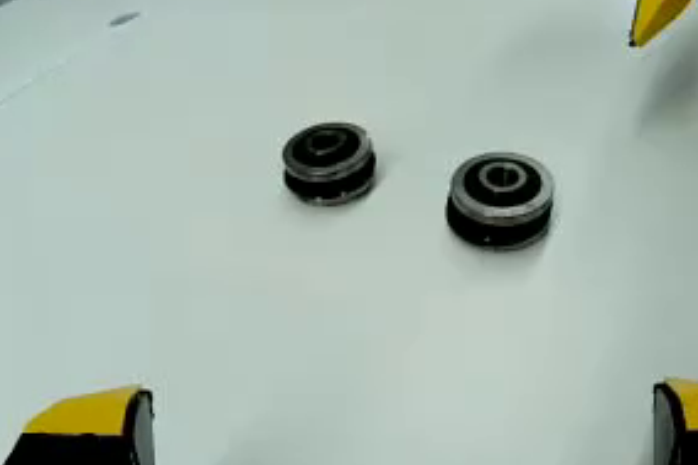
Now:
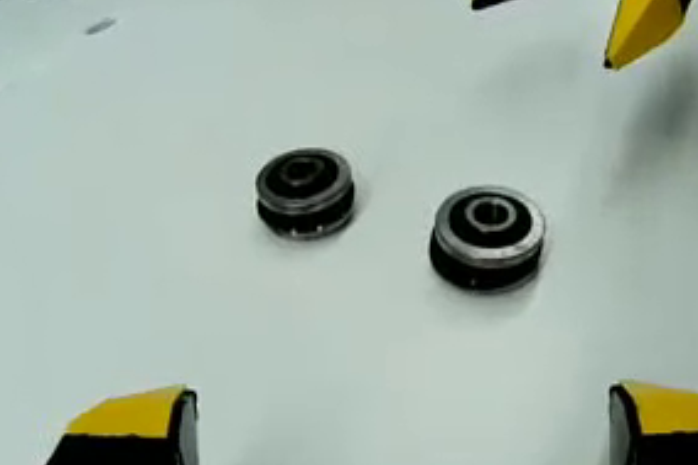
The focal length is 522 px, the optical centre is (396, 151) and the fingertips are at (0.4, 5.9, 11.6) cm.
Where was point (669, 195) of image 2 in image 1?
[677, 159]
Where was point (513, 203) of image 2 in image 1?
[523, 167]
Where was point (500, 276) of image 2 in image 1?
[512, 234]
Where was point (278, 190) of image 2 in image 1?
[304, 160]
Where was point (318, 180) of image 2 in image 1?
[341, 150]
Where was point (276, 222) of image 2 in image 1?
[302, 190]
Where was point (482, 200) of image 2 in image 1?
[495, 164]
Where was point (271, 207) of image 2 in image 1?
[297, 176]
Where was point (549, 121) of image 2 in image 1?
[560, 91]
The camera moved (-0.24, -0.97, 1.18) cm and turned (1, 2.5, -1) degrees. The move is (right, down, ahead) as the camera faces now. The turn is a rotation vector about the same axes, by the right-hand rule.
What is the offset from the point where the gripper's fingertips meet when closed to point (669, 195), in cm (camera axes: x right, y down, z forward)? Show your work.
Match in image 1: (677, 159)
Lens distortion: too large to triangulate
Estimated depth ≈ 22.2 cm
Right of the camera ≈ 12.9 cm
Down from the camera ≈ 2.1 cm
Offset = (right, down, depth) − fingertips = (12.9, 2.1, 22.2) − (0.4, 5.9, 11.6) = (12.5, -3.8, 10.6) cm
Between the fingers? no
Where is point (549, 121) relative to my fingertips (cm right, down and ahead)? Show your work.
Match in image 1: (560, 91)
Lens distortion: too large to triangulate
Estimated depth ≈ 28.0 cm
Right of the camera ≈ 8.5 cm
Down from the camera ≈ -1.6 cm
Offset = (right, down, depth) − fingertips = (8.5, -1.6, 28.0) − (0.4, 5.9, 11.6) = (8.1, -7.5, 16.4) cm
Between the fingers? no
